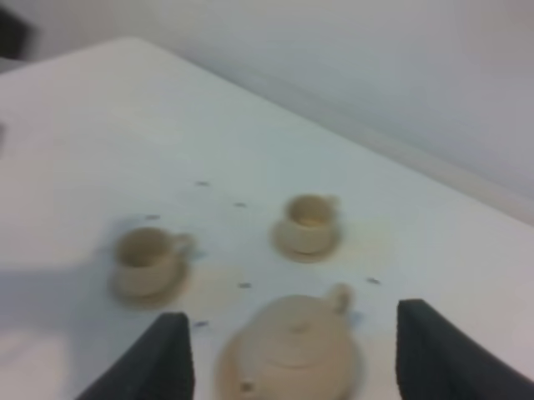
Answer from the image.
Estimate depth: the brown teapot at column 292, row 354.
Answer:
Around 35.0cm.
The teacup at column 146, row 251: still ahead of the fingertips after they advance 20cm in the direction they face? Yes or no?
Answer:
Yes.
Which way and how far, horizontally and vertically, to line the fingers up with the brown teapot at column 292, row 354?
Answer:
1.5cm right, then 15.7cm down.
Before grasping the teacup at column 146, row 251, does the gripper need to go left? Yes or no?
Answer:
Yes.
